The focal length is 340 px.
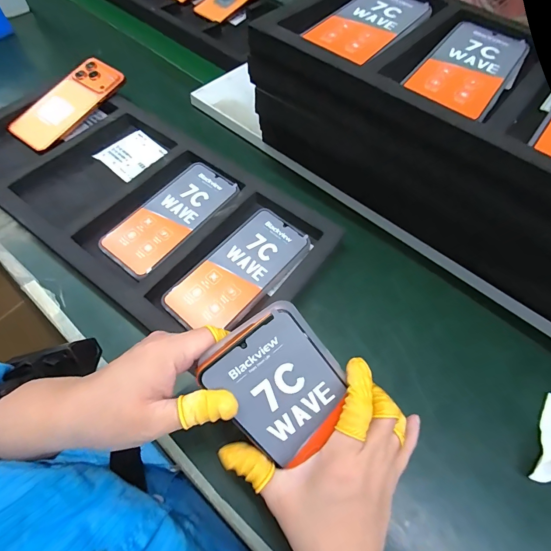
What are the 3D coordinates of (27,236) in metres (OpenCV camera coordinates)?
(-0.293, -0.046, 0.397)

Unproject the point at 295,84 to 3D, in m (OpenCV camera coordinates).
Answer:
(0.020, -0.193, 0.336)

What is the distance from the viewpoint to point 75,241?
1.224 ft

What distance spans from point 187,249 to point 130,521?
0.804 feet

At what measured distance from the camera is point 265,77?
0.355 m

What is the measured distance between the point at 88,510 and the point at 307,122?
375 millimetres

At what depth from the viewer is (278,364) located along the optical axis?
8.83 inches

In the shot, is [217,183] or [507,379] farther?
[217,183]

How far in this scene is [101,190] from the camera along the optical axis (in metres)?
0.418

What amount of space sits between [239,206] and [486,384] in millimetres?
328

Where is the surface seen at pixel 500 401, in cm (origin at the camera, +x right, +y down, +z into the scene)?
(22.2, 12.4, 33.1)

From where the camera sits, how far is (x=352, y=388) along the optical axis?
0.756 feet

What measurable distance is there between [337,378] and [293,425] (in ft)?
0.147

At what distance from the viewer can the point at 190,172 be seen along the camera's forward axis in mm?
430

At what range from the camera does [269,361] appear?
0.730ft

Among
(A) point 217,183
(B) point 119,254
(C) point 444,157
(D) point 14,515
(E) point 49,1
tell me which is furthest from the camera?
(E) point 49,1

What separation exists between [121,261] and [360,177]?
28.3 cm

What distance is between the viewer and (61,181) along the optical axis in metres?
0.430

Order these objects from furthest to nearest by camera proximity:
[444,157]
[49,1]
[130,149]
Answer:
[49,1] > [130,149] > [444,157]

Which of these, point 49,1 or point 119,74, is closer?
point 119,74

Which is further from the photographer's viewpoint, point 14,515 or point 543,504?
point 543,504

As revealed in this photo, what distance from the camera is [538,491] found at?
0.965 feet

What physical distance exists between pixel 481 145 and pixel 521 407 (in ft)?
0.838
